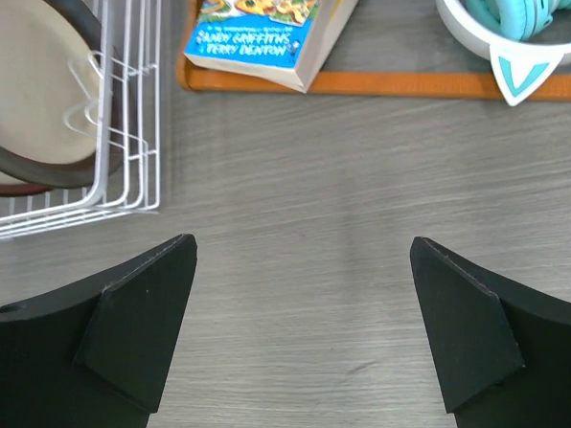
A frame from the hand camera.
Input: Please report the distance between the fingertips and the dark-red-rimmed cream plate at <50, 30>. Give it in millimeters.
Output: 398 mm.
